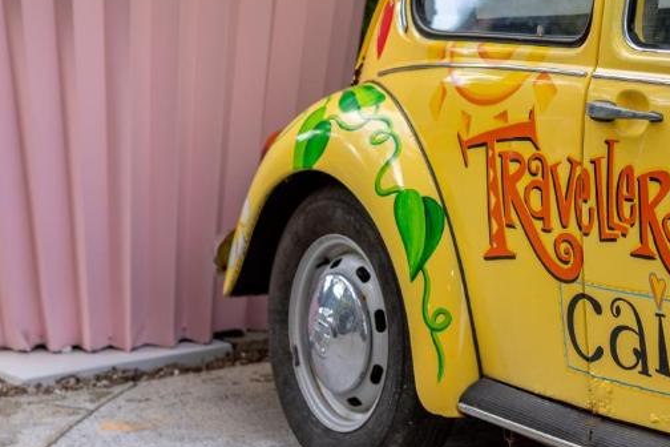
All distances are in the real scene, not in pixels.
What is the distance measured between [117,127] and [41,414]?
0.96m

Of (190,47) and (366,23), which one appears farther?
(366,23)

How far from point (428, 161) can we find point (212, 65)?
1476mm

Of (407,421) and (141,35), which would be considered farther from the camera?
(141,35)

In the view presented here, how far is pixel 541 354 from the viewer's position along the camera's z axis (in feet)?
13.2

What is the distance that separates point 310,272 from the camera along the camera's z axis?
189 inches

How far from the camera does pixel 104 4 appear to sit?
215 inches

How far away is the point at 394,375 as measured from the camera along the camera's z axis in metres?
4.44

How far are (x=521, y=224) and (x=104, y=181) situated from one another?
1985 millimetres

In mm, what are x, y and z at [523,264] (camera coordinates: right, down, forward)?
(445, 97, 4039)

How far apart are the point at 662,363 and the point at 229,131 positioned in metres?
2.39

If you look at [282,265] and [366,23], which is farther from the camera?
[366,23]

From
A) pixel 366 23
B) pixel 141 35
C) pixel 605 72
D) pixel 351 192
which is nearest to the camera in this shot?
pixel 605 72

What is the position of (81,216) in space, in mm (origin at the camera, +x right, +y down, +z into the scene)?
(-818, -25, 5610)

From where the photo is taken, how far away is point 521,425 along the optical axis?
13.1 ft

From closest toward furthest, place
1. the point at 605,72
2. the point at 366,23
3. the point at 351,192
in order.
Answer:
the point at 605,72 < the point at 351,192 < the point at 366,23

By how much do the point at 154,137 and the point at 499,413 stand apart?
1.95m

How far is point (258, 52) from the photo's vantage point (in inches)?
223

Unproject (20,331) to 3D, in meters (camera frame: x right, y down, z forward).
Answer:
(-1.04, 0.36, 5.80)

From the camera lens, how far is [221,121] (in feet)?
18.7

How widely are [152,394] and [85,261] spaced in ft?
1.64

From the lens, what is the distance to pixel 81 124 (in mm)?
5520

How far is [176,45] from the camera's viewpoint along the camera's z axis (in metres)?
5.55
